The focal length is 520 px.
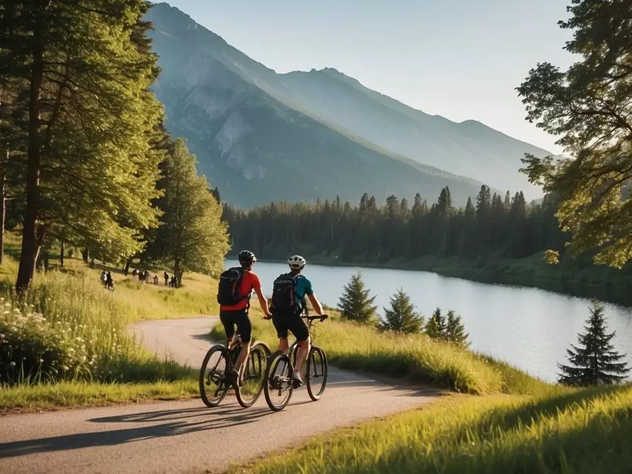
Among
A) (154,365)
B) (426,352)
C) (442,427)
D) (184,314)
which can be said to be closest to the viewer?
(442,427)

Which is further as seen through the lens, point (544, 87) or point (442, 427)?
point (544, 87)

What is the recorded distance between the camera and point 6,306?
9445 mm

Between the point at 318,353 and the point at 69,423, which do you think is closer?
the point at 69,423

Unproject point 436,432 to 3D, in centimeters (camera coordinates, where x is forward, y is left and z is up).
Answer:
(588, -137, -222)

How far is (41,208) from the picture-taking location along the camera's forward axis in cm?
1621

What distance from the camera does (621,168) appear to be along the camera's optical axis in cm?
1609

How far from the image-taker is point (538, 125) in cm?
1646

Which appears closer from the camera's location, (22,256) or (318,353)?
(318,353)

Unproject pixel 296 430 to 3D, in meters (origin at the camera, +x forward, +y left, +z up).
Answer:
(7.46, 0.28, -2.76)

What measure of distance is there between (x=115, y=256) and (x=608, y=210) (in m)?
16.2

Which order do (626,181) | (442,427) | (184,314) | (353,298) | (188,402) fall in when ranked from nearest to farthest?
(442,427) → (188,402) → (626,181) → (184,314) → (353,298)

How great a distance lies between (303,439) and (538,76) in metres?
13.9

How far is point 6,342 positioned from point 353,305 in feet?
110

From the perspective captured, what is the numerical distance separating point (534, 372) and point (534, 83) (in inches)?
859

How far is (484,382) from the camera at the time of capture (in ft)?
41.8

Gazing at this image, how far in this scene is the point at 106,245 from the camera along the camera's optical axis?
17159mm

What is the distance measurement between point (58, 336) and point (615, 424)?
8811 millimetres

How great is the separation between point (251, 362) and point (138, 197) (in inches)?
392

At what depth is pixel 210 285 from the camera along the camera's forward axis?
5543cm

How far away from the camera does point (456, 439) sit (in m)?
5.26

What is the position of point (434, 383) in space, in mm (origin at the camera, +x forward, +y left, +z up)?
(12789, -2915, -3610)

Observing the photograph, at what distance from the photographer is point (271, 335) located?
751 inches
